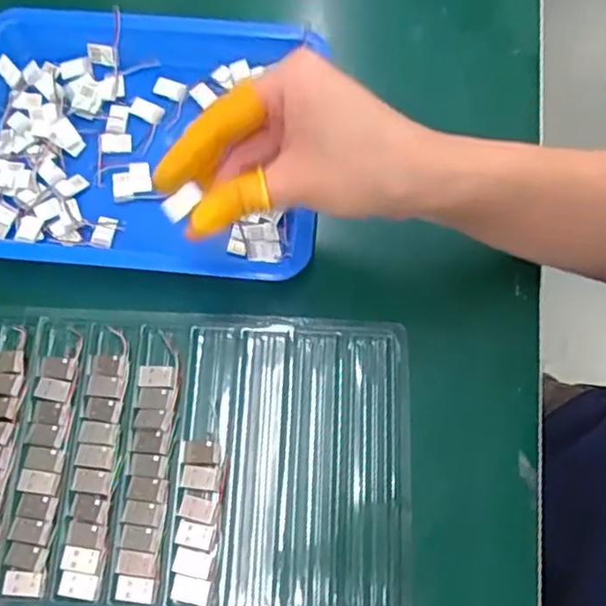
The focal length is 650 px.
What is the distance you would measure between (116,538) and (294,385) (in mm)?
123

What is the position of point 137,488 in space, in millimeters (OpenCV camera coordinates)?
(-86, 96, 323)

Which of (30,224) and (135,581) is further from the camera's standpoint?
(30,224)

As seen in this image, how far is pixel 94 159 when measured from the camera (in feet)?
1.327

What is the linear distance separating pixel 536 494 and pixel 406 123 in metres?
0.197

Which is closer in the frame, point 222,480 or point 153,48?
point 222,480

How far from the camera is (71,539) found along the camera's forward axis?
31.3 cm

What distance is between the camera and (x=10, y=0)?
1.849 feet

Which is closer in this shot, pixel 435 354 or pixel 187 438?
pixel 187 438

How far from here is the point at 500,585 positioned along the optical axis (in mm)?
321

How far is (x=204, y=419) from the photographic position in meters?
0.340

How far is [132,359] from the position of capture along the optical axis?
0.352m

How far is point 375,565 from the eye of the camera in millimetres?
315

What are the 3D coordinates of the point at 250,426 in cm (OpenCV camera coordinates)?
(-2.9, 6.7, 34.4)

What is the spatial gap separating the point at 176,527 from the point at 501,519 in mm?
171

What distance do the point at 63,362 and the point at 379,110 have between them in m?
0.209

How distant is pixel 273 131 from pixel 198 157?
0.128 ft

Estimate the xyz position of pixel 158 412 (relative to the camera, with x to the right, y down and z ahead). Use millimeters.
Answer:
(-77, 58, 337)

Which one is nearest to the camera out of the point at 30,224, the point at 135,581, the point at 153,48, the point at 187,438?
the point at 135,581

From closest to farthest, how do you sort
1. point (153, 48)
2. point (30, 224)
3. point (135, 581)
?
point (135, 581) < point (30, 224) < point (153, 48)

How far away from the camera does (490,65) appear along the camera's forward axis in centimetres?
46.0

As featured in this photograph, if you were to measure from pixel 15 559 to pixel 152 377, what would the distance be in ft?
0.374

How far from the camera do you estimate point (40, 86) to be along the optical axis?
1.382 ft
